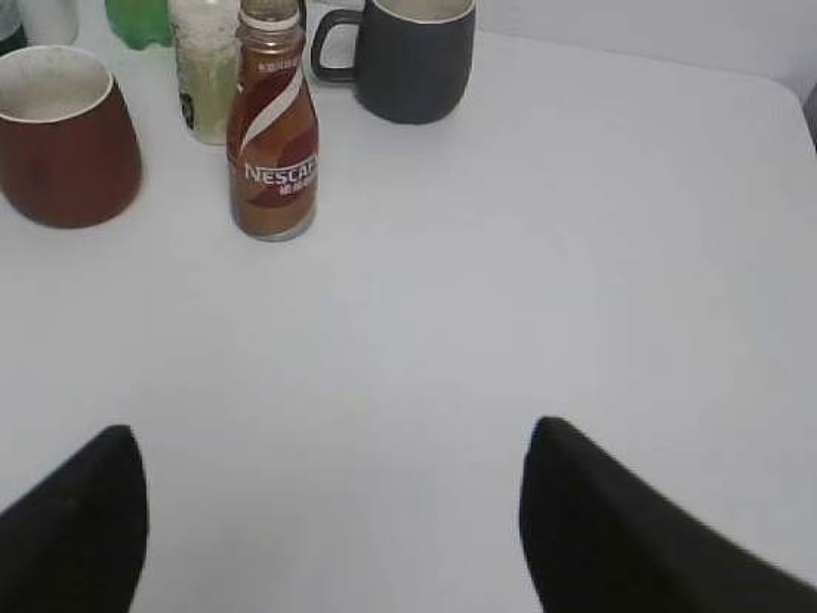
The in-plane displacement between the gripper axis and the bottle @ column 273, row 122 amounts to 0.030 m to the left and 0.011 m up.
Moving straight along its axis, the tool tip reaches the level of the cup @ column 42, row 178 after 0.328 m.
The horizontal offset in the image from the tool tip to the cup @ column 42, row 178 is 0.167 m to the left.
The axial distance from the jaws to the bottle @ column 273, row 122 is 0.309 m.
